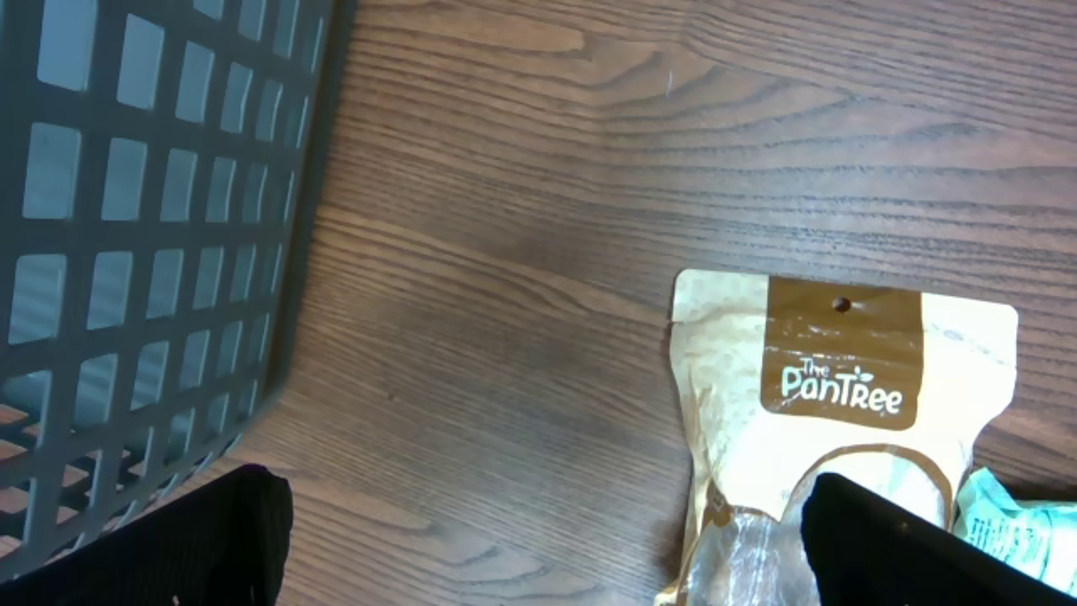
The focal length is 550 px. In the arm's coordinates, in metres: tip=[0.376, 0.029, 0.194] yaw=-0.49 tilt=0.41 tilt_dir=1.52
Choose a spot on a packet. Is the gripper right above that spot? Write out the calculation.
Packet: pixel (847, 379)
Where the gripper would land: (607, 337)
Error right in the picture ≈ 0.110 m
Error up in the picture ≈ -0.011 m
Picture right, in the arm's axes = (cos(yaw), sin(yaw)) = (cos(-0.49), sin(-0.49)) = (0.882, -0.471)
Picture up, in the arm's axes = (-sin(yaw), cos(yaw)) = (0.471, 0.882)
Move = error right · picture right + error up · picture up = 0.110 · (0.882, -0.471) + (-0.011) · (0.471, 0.882) = (0.092, -0.062) m
Target = tip + move = (0.376, 0.029) + (0.092, -0.062) = (0.468, -0.033) m
Distance to move = √(0.092² + (-0.062)²) = 0.111 m
Lined up (within 0.02 m)? 0.111 ≥ 0.02, so no
